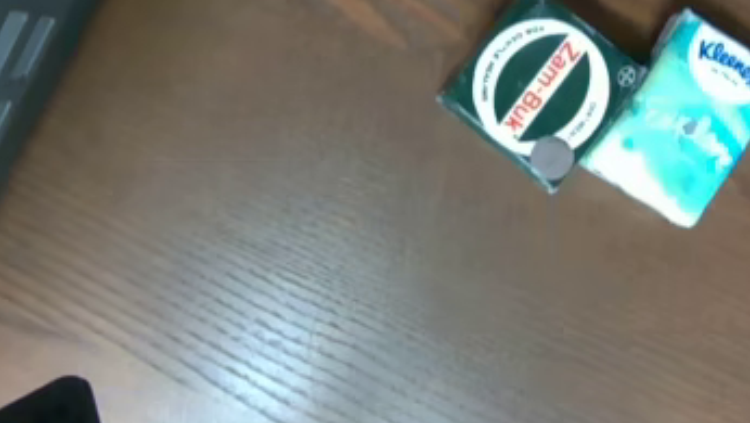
Which way the teal tissue pack moves to reach the dark green box at [542, 85], left or right in the image: left.
The answer for where the teal tissue pack is vertically in the image relative to the dark green box at [542, 85] is down.
